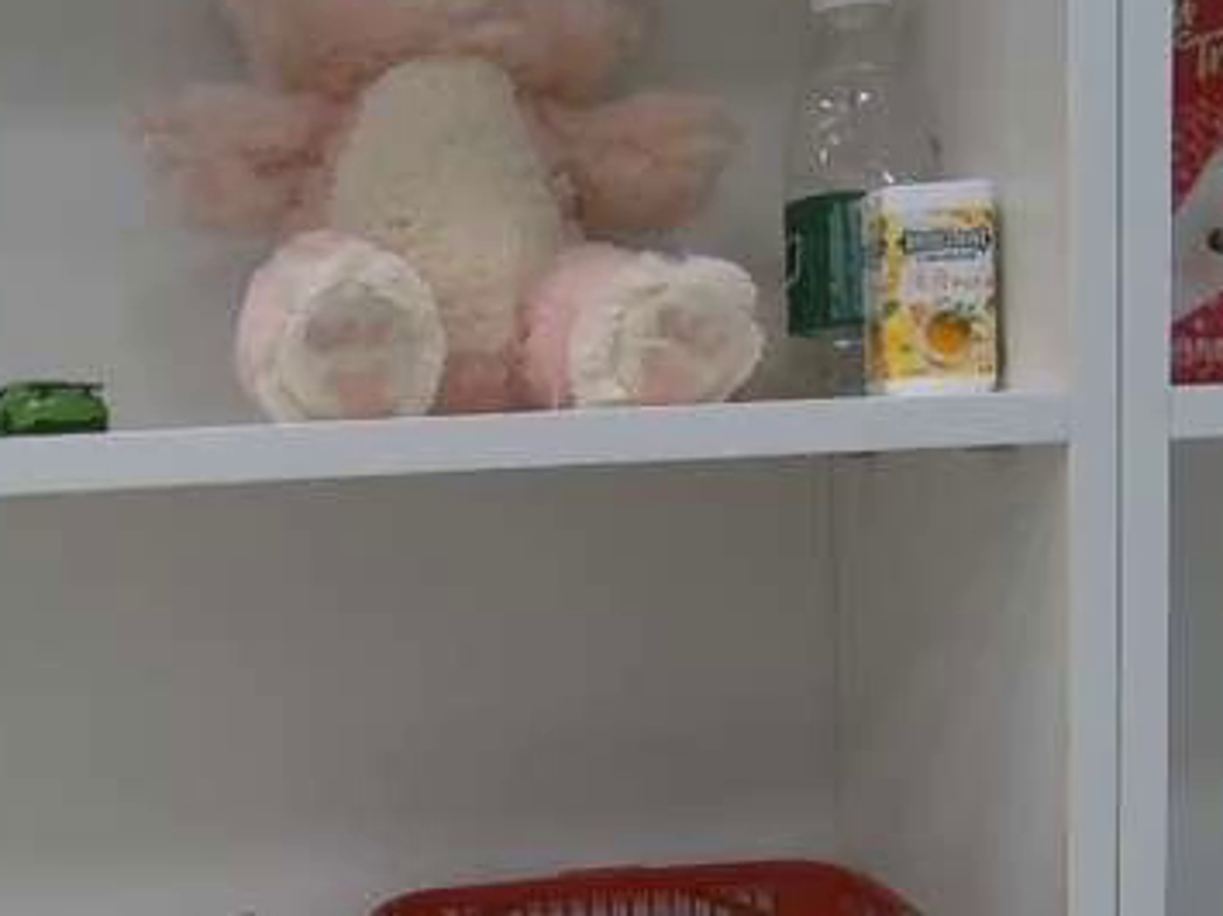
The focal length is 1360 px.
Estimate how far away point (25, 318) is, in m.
0.66
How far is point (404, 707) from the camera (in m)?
0.70
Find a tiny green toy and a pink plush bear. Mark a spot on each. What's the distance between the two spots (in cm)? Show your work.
Tiny green toy: at (25, 408), depth ≈ 50.4 cm
Pink plush bear: at (428, 8), depth ≈ 55.7 cm
Gap across the image ≈ 22.8 cm
Depth gap = 55.7 - 50.4 = 5.3 cm
Total distance = √(gap across the image² + depth gap²) = √(22.8² + 5.3²) = 23.4 cm
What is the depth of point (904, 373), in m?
0.51
